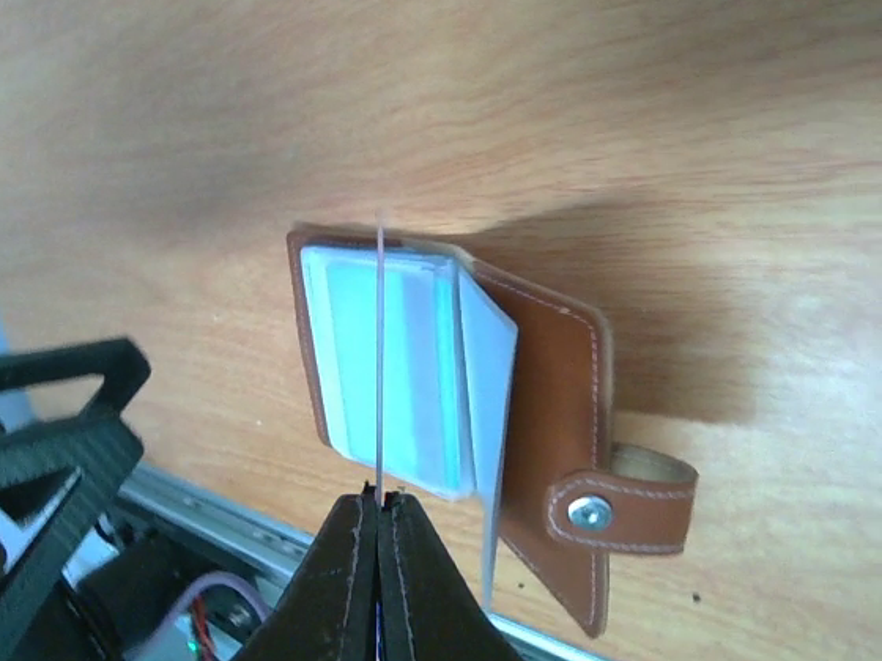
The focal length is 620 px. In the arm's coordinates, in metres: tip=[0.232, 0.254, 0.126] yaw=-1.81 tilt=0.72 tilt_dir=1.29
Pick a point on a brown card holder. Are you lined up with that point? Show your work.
Brown card holder: at (586, 498)
Where the gripper would land, going straight down: (583, 352)
Error right in the picture ~ 0.012 m
Error up in the picture ~ -0.025 m
Picture right, in the arm's axes = (cos(yaw), sin(yaw)) = (cos(-1.81), sin(-1.81)) = (-0.237, -0.972)
Picture up, in the arm's axes = (-sin(yaw), cos(yaw)) = (0.972, -0.237)
Move = error right * picture right + error up * picture up = 0.012 * (-0.237, -0.972) + (-0.025) * (0.972, -0.237) = (-0.027, -0.006) m
Target = tip + move = (0.232, 0.254) + (-0.027, -0.006) = (0.205, 0.248) m
Length of the move = sqrt((-0.027)**2 + (-0.006)**2) = 0.028 m
Lined up (within 0.02 m)? 0.028 >= 0.02, so no
